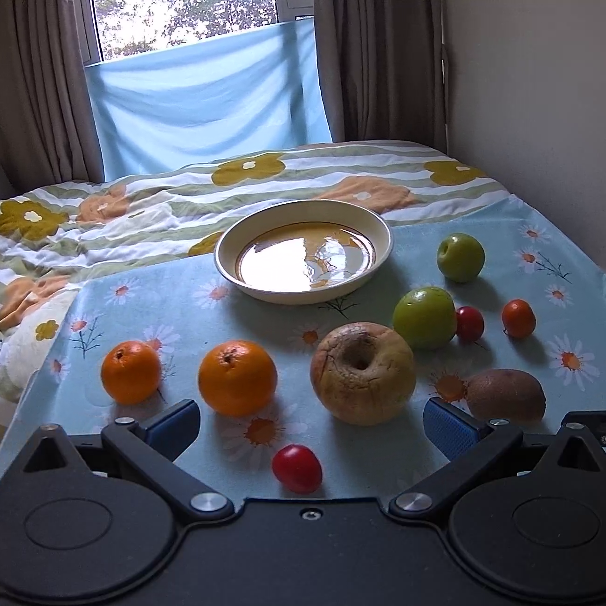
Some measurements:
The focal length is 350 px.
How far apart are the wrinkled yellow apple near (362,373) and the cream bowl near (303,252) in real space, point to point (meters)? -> 0.225 meters.
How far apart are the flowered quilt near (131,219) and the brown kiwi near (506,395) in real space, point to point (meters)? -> 1.099 meters.
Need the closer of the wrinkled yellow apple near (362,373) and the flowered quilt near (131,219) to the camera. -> The wrinkled yellow apple.
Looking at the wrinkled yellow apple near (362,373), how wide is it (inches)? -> 2.7 inches.
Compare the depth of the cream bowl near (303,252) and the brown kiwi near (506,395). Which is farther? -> The cream bowl.
